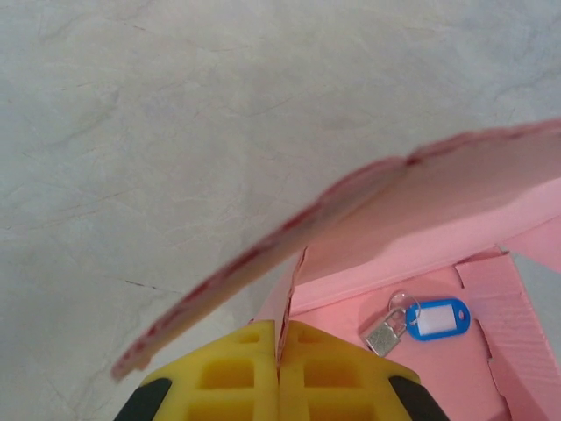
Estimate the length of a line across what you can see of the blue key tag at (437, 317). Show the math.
Actual size ≈ 2.2 cm
Edge pixels: (435, 301), (441, 338)
Size in pixels = sqrt((441 - 435)^2 + (338 - 301)^2) = 37 px
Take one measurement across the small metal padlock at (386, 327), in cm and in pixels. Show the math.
Actual size ≈ 1.7 cm
Edge pixels: (379, 320), (399, 340)
Size in pixels = sqrt((399 - 379)^2 + (340 - 320)^2) = 28 px
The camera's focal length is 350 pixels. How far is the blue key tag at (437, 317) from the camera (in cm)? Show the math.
Distance = focal length * actual size / size in pixels = 350 * 2.2 / 37 = 20.8 cm
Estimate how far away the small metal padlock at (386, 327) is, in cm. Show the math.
Distance = focal length * actual size / size in pixels = 350 * 1.7 / 28 = 21.2 cm
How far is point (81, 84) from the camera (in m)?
0.24
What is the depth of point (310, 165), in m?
0.26
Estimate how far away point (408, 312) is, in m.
0.21
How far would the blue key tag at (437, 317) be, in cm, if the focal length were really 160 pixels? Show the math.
Distance = focal length * actual size / size in pixels = 160 * 2.2 / 37 = 9.5 cm
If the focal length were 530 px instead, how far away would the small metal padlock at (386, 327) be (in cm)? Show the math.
Distance = focal length * actual size / size in pixels = 530 * 1.7 / 28 = 32.2 cm
